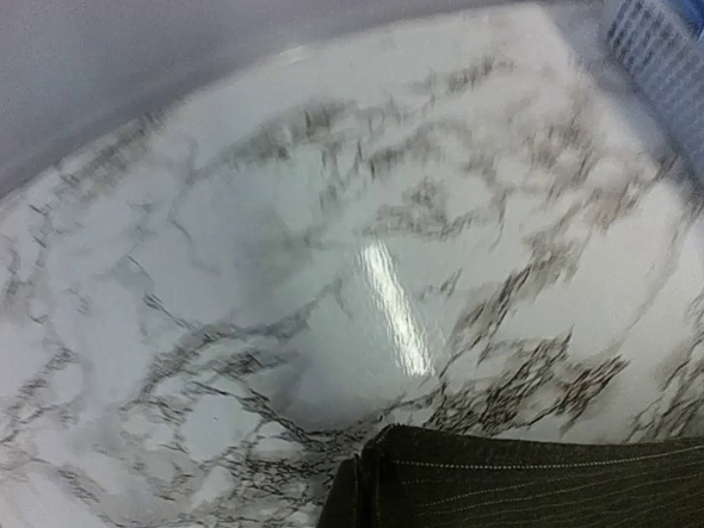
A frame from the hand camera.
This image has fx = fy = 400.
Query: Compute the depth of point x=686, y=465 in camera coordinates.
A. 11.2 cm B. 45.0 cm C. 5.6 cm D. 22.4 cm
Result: D
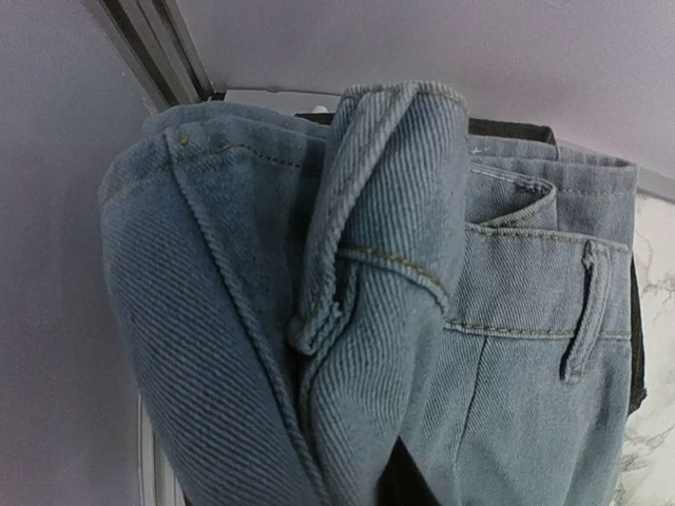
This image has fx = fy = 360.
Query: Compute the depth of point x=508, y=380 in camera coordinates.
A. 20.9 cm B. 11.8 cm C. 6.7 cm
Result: B
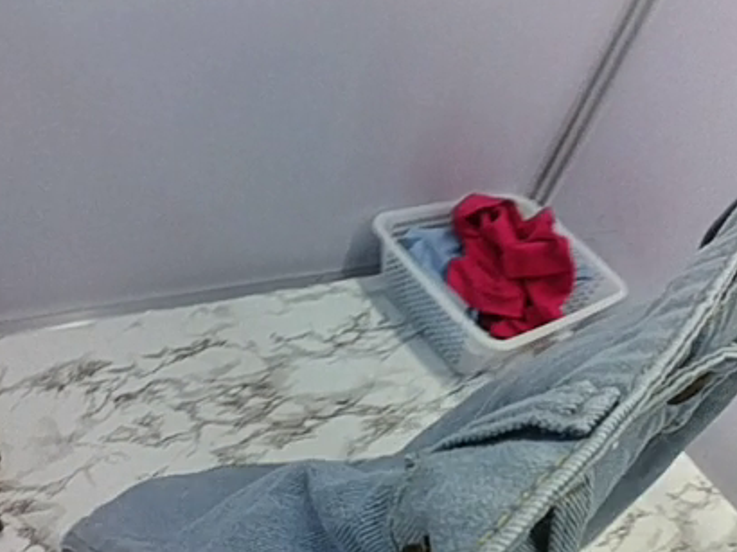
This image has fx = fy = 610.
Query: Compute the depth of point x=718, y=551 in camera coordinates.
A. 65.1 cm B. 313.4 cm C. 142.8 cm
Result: A
